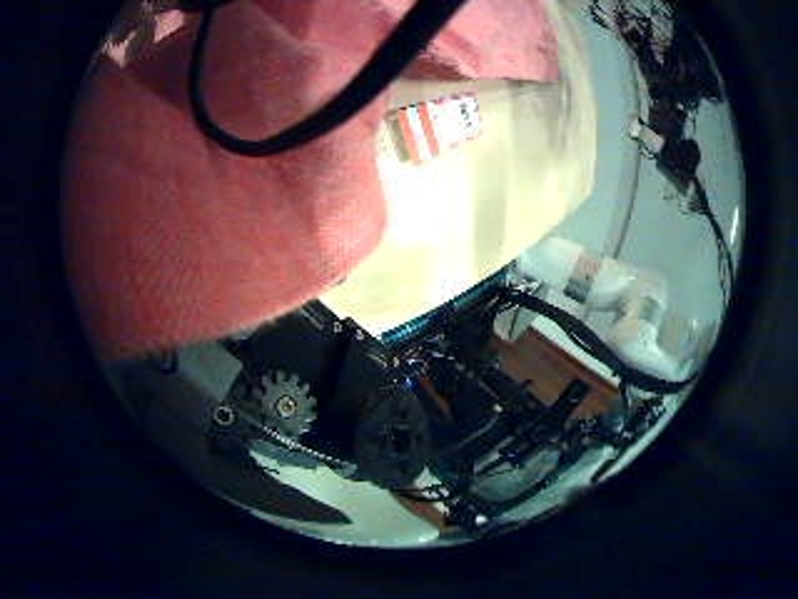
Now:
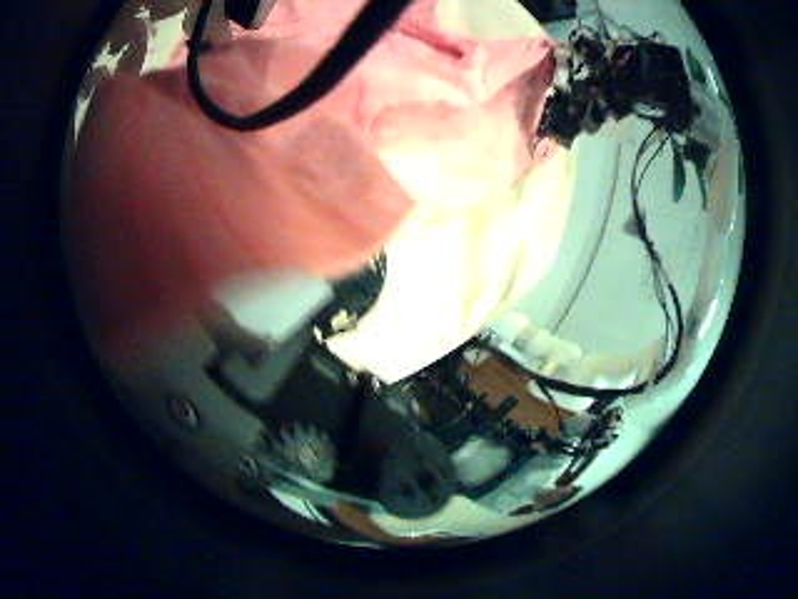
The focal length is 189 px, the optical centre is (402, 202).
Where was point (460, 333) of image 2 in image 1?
[467, 251]
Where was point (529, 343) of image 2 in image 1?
[593, 285]
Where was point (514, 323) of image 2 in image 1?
[563, 251]
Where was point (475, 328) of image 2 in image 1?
[498, 250]
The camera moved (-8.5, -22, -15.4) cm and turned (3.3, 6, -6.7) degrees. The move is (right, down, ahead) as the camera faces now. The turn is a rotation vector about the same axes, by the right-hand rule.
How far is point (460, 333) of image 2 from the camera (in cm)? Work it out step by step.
Match in image 1: (467, 251)
Lens distortion: too large to triangulate
Estimated depth ≈ 36.0 cm
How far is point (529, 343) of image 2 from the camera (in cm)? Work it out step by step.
Match in image 1: (593, 285)
Lens distortion: too large to triangulate
Estimated depth ≈ 37.5 cm
